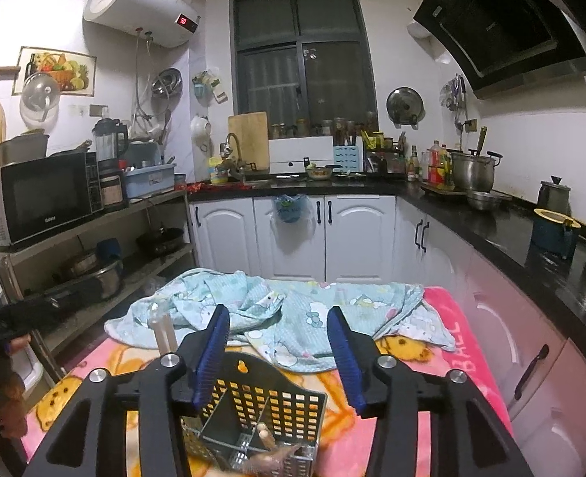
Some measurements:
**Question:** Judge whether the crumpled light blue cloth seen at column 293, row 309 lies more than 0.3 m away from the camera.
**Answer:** Yep.

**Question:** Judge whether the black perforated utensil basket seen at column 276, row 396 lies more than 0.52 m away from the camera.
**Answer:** Nope.

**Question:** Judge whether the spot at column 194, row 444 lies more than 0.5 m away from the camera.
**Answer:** Nope.

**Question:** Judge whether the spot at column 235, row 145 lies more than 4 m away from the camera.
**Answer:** Nope.

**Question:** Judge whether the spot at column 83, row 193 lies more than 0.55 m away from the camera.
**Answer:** Yep.

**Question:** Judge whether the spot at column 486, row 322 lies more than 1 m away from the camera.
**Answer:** Nope.

